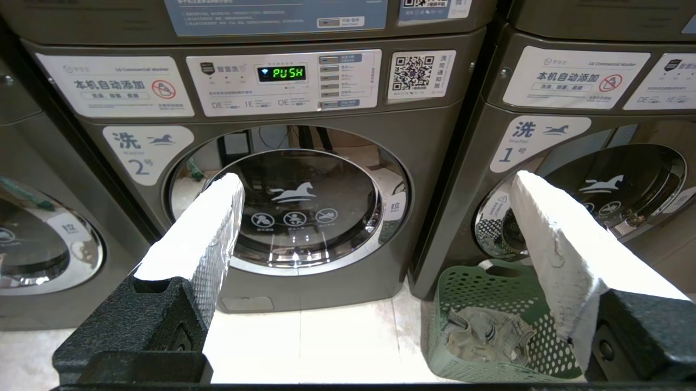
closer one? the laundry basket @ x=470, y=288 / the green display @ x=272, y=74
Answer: the green display
